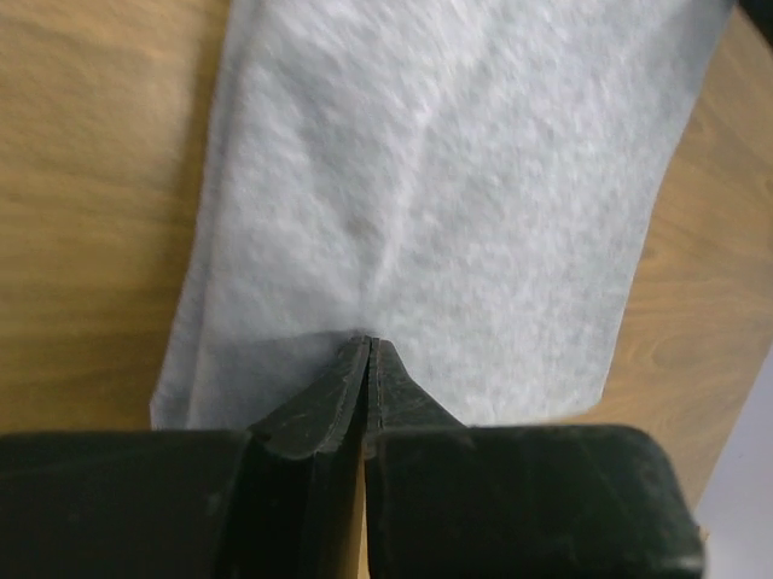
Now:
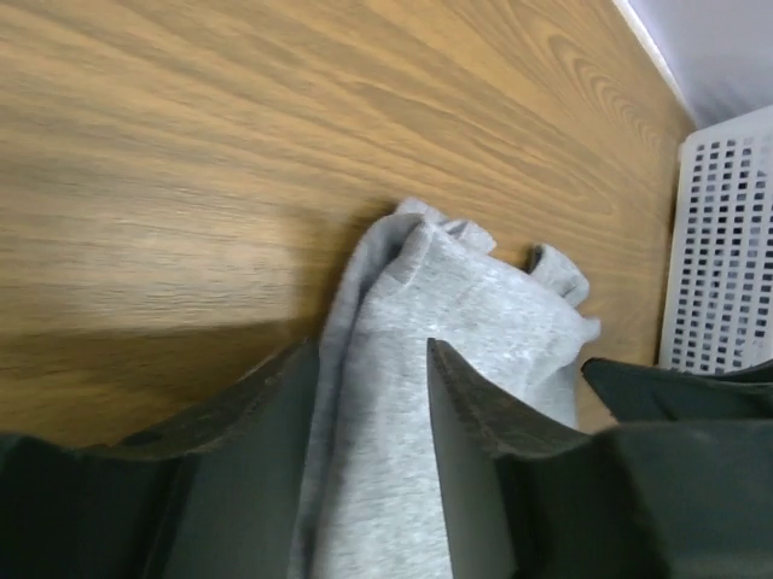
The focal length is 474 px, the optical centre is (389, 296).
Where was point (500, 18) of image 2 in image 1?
out of view
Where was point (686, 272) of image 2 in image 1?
out of view
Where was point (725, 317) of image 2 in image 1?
out of view
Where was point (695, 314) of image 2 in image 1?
out of view
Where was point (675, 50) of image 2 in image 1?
out of view
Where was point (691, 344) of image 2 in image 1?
out of view
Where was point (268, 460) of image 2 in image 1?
on the gripper
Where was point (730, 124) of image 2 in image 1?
out of view
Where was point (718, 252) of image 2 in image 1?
out of view
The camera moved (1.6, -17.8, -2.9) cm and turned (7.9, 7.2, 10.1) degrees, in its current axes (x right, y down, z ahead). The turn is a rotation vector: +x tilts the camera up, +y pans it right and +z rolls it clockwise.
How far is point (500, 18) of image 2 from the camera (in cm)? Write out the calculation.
Same point in image 1: out of view, so can't triangulate
Depth ~ 22.6 cm
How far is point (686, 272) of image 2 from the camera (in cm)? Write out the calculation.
Same point in image 1: out of view, so can't triangulate
Depth ~ 48.4 cm
